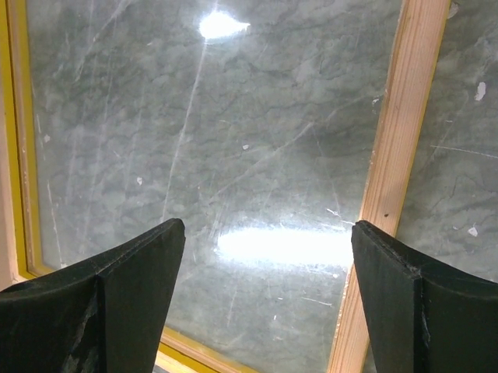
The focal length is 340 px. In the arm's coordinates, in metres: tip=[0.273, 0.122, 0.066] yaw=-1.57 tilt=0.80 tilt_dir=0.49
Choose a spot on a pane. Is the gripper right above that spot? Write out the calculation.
Pane: pixel (212, 131)
Going straight down, the gripper lands at: (314, 200)
Error right in the picture ≈ -0.071 m
Error up in the picture ≈ 0.040 m
Picture right, in the arm's axes = (cos(yaw), sin(yaw)) = (cos(-1.57), sin(-1.57)) = (0.001, -1.000)
Picture up, in the arm's axes = (-sin(yaw), cos(yaw)) = (1.000, 0.001)
Move = error right * picture right + error up * picture up = -0.071 * (0.001, -1.000) + 0.040 * (1.000, 0.001) = (0.040, 0.071) m
Target = tip + move = (0.273, 0.122) + (0.040, 0.071) = (0.313, 0.193) m
Distance to move = sqrt(0.040^2 + 0.071^2) = 0.081 m
Lined up (within 0.02 m)? 0.081 >= 0.02, so no
